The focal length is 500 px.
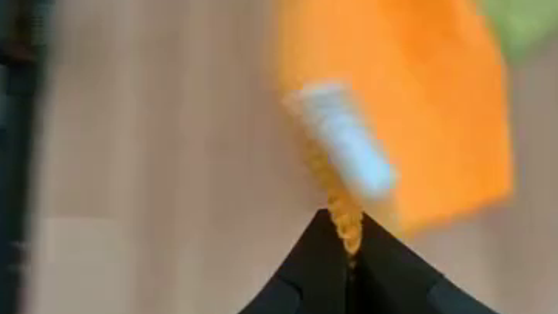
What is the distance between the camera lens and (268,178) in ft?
1.21

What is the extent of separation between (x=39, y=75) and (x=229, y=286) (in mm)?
203

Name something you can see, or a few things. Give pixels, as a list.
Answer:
- white tag (340,146)

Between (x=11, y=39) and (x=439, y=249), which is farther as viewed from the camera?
(x=439, y=249)

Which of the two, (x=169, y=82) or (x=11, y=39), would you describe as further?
(x=169, y=82)

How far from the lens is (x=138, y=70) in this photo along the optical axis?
37.3 centimetres

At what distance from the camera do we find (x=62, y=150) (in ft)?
1.19

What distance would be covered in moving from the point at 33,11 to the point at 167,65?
0.10 meters

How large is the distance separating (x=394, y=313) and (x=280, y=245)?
30.2cm

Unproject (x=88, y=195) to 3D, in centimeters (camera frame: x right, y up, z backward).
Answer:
(-13.3, -2.7, -36.0)

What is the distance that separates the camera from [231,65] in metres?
0.38

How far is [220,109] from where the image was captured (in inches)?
14.70

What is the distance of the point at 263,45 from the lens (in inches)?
15.11

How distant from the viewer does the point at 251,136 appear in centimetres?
37.2

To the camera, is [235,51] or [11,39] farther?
[235,51]

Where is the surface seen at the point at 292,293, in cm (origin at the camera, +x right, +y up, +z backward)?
(0.2, -1.8, -6.8)

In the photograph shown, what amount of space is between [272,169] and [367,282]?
291 mm

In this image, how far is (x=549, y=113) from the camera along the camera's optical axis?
392 mm
